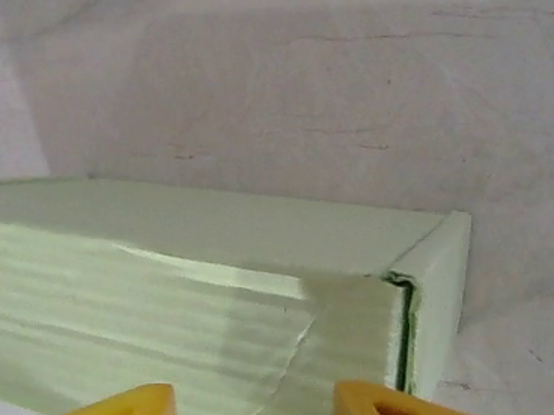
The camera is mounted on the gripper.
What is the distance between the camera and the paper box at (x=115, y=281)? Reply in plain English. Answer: Approximately 0.116 metres.
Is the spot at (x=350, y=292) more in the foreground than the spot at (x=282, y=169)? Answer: yes
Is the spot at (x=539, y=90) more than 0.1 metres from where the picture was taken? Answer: yes
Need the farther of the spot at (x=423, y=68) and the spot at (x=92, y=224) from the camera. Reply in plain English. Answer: I'd go with the spot at (x=423, y=68).
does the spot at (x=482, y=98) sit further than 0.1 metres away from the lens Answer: yes
